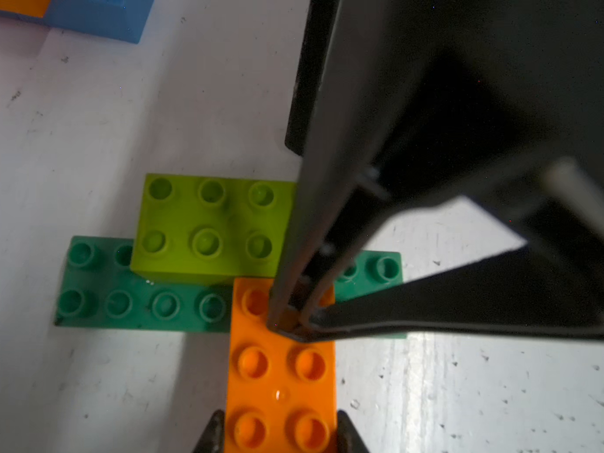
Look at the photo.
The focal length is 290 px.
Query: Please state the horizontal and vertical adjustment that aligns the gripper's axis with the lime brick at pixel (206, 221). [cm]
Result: left: 2.4 cm, up: 5.4 cm
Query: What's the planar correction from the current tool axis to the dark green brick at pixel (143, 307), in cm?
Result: left: 4.9 cm, up: 2.4 cm
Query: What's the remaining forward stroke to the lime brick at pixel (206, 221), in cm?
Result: 2.9 cm
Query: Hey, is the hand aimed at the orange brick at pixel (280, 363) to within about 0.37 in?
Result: no
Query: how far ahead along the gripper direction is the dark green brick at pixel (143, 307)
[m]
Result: 0.025 m
